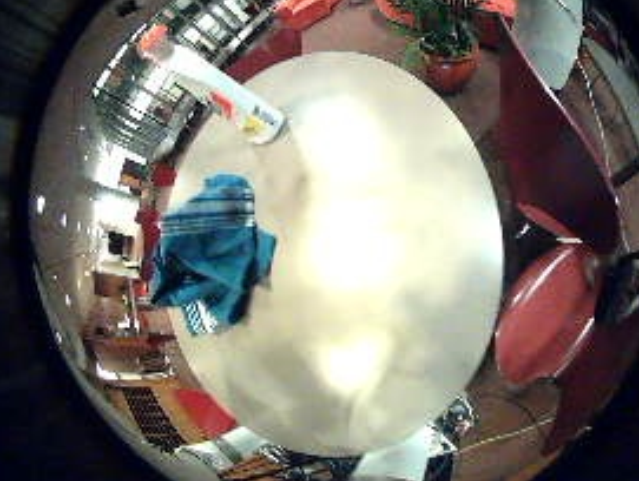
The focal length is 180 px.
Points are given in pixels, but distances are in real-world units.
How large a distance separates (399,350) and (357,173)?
0.640ft

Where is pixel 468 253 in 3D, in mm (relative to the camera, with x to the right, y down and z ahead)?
(130, 17, 126)

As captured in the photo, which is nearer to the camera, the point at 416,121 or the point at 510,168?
the point at 416,121

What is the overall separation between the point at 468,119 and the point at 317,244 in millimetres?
1170

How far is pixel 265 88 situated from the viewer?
1.102ft

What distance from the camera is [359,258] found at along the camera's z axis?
18.2cm

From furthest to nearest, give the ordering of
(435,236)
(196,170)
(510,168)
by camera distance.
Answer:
(196,170) → (510,168) → (435,236)

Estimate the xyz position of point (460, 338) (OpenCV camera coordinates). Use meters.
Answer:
(0.122, 0.097, 0.122)

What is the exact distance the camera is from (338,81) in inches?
8.75

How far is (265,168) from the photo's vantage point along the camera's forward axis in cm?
27.9

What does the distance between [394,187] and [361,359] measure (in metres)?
0.187

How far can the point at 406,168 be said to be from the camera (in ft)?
0.527

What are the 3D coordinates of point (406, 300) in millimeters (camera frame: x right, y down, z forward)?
(79, 59, 154)

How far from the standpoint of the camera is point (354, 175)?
0.632 ft

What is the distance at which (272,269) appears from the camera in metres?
0.247

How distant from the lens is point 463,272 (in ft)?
0.417

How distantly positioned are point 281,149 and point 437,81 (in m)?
1.053

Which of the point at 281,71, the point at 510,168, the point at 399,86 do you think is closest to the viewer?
the point at 399,86

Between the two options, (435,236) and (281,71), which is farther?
(281,71)

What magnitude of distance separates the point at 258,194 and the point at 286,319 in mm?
190

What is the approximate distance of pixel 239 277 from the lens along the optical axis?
229 mm

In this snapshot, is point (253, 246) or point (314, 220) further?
point (253, 246)

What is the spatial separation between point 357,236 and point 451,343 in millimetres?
142
